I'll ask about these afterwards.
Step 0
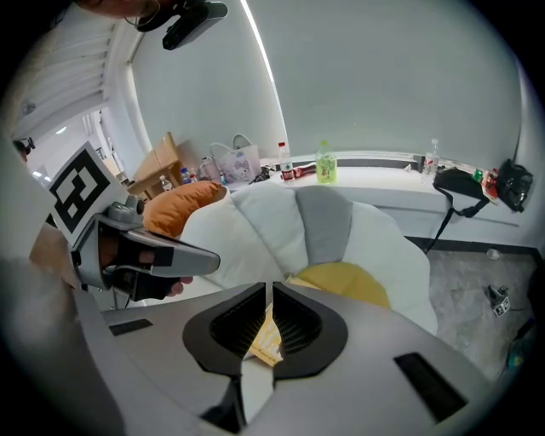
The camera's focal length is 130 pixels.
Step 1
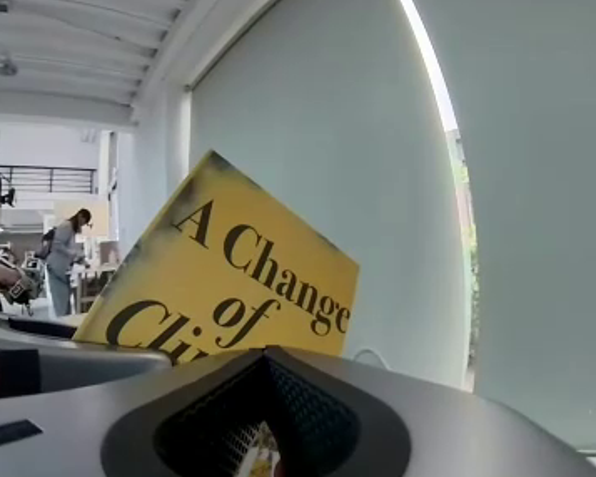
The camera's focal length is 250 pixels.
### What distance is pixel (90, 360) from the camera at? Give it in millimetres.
The depth is 79 mm.

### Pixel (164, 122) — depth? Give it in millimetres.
Maybe 1682 mm.

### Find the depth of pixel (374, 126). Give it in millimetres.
It's about 829 mm away.

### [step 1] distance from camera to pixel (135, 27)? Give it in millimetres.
Roughly 1305 mm from the viewpoint.

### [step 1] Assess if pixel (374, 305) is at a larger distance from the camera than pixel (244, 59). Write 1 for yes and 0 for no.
0

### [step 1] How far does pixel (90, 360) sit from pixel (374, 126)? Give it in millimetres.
I get 940 mm.

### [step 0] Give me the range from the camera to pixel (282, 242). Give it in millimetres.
Approximately 405 mm.

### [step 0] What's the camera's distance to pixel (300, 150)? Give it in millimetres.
The depth is 657 mm.

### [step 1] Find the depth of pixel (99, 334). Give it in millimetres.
It's roughly 96 mm from the lens.

